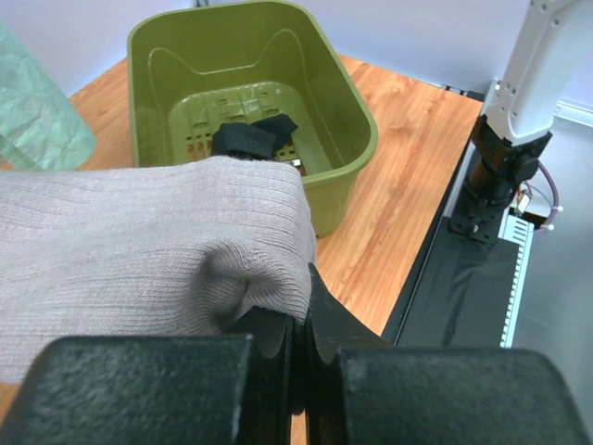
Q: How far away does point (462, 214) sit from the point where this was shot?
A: 545 mm.
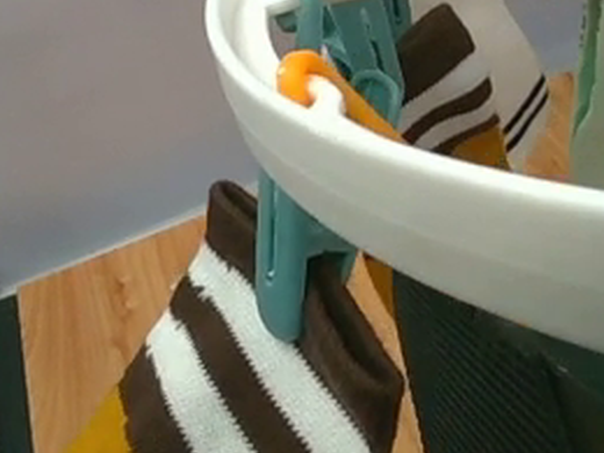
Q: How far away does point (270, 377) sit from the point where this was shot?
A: 165 mm.
